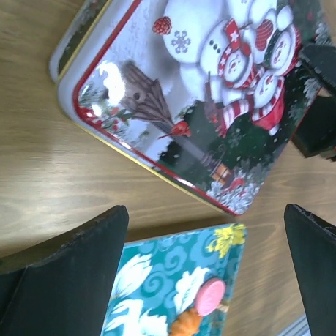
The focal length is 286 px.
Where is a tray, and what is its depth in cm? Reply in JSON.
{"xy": [154, 285], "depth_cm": 26.7}
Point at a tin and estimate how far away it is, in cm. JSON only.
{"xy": [191, 88], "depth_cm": 14.8}
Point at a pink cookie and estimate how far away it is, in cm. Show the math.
Location: (211, 294)
Edge pixels: (198, 312), (220, 280)
Apparent size = sqrt((220 - 198)^2 + (312 - 280)^2) = 39 px
Actual size: about 4.3 cm
Distance = focal length * actual size / apparent size = 286 * 4.3 / 39 = 31.5 cm
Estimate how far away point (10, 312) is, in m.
0.063
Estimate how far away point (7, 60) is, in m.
0.148
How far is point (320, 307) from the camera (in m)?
0.103
